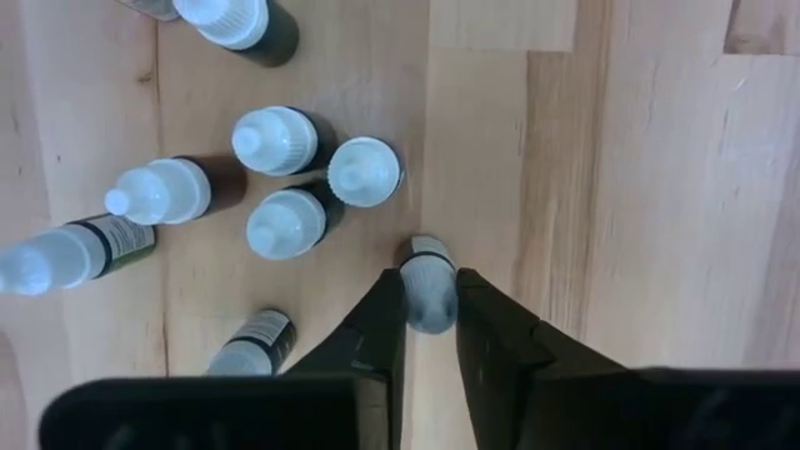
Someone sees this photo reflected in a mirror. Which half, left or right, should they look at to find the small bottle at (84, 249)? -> right
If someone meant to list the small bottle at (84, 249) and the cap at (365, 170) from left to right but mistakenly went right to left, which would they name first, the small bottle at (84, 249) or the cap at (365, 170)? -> the cap
